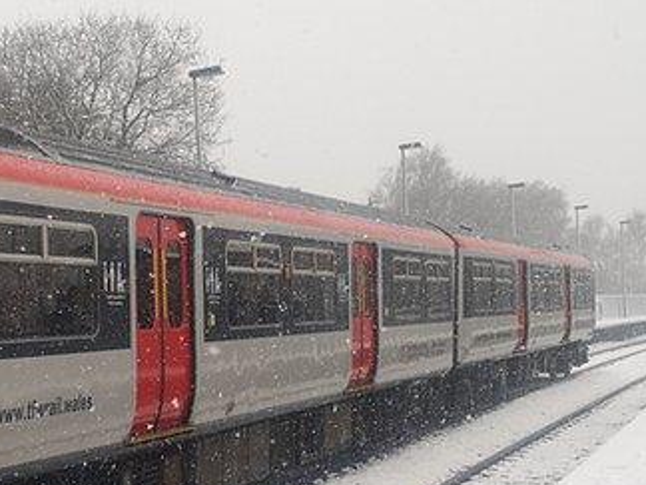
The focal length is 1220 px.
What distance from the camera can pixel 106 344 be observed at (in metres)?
8.94

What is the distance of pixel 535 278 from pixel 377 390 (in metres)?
10.4

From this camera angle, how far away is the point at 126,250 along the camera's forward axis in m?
9.37

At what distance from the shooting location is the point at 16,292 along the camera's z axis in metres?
7.77

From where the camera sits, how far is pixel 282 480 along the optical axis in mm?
12919

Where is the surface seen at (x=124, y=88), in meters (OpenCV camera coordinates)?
(-6.46, -4.96, 39.45)

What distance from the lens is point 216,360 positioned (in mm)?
10719

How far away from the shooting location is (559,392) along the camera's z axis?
78.8ft

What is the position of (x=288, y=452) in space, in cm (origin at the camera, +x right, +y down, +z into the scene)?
(-38, 223, 1291)

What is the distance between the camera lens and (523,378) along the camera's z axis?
24600 millimetres

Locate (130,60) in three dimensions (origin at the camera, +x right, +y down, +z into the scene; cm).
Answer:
(-629, -588, 3969)

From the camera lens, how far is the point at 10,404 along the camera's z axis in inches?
301

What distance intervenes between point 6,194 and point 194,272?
2.94 m

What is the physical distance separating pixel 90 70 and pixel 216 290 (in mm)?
29393

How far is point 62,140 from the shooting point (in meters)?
9.84

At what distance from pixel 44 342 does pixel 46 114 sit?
100 ft

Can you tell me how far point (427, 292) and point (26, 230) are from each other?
1002 centimetres
